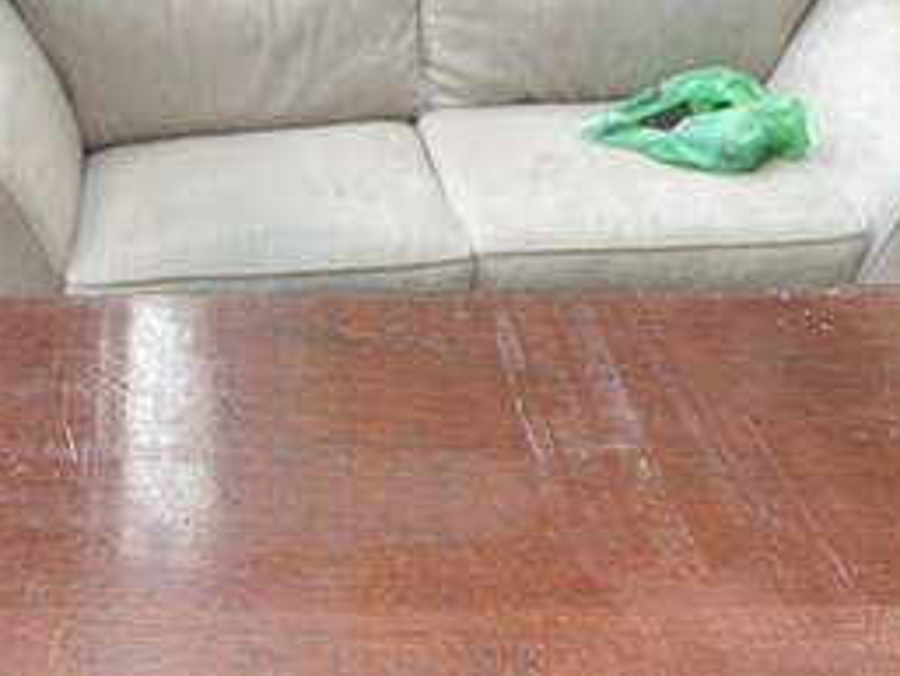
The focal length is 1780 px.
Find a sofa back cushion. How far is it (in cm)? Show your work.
Pixel: (222, 29)
Endpoints: (22, 15), (418, 43)
Span in pixels = sqrt((418 - 22)^2 + (43 - 15)^2) = 397 px
True span: about 63.7 cm
Distance = focal length * true span / span in pixels = 1780 * 63.7 / 397 = 285.6 cm
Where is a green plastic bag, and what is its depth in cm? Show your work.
Pixel: (705, 120)
Endpoints: (586, 124), (803, 124)
Span in pixels = 803 - 586 = 217 px
True span: about 33.3 cm
Distance = focal length * true span / span in pixels = 1780 * 33.3 / 217 = 273.2 cm
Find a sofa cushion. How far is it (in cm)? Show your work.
Pixel: (628, 211)
Endpoints: (439, 176), (863, 246)
Span in pixels = sqrt((863 - 439)^2 + (246 - 176)^2) = 430 px
True span: about 62.8 cm
Distance = focal length * true span / span in pixels = 1780 * 62.8 / 430 = 260.0 cm
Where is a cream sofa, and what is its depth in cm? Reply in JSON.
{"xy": [442, 117], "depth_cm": 290.6}
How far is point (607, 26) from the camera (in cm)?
287.0
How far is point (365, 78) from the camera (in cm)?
291.6
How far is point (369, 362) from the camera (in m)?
1.698
